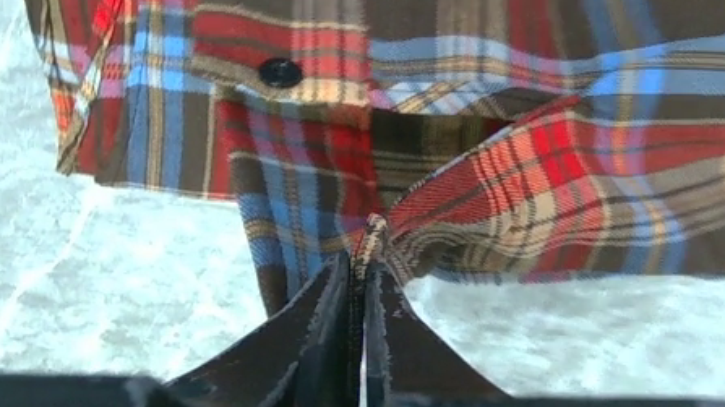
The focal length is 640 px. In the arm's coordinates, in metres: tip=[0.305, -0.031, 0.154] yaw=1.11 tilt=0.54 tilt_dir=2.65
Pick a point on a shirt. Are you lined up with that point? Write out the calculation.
Shirt: pixel (467, 42)
Going straight down, the gripper lands at: (364, 180)
Error right in the picture ≈ 0.032 m
Error up in the picture ≈ 0.046 m
Picture right, in the arm's axes = (cos(yaw), sin(yaw)) = (cos(1.11), sin(1.11)) = (0.445, 0.896)
Picture up, in the arm's axes = (-sin(yaw), cos(yaw)) = (-0.896, 0.445)
Move = error right × picture right + error up × picture up = 0.032 × (0.445, 0.896) + 0.046 × (-0.896, 0.445) = (-0.027, 0.049) m
Target = tip + move = (0.305, -0.031) + (-0.027, 0.049) = (0.278, 0.018) m
Length of the move = √((-0.027)² + 0.049²) = 0.056 m
Lined up (within 0.02 m)? 0.056 ≥ 0.02, so no
